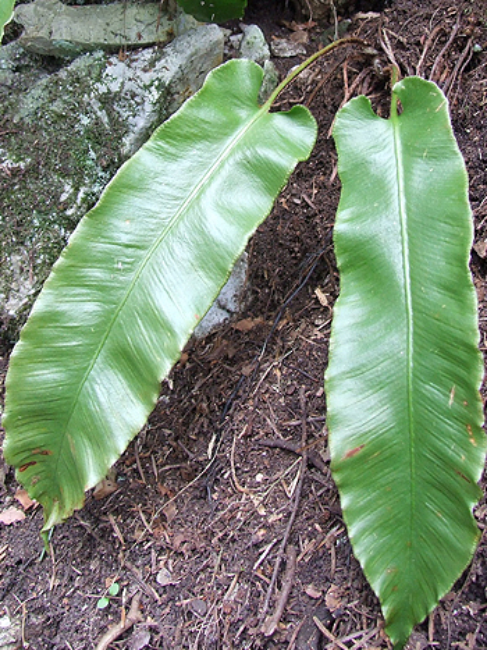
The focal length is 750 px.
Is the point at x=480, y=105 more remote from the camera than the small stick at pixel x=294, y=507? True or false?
true
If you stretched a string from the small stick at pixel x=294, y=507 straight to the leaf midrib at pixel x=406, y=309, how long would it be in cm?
12 cm
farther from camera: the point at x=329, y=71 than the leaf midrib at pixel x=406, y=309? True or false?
true
